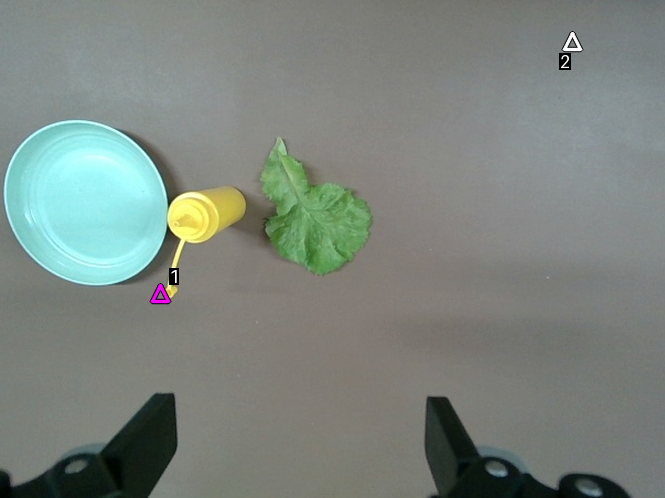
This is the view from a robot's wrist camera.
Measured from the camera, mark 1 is 558 millimetres away.
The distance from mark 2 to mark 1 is 587 millimetres.
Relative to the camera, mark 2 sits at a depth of 485 millimetres.
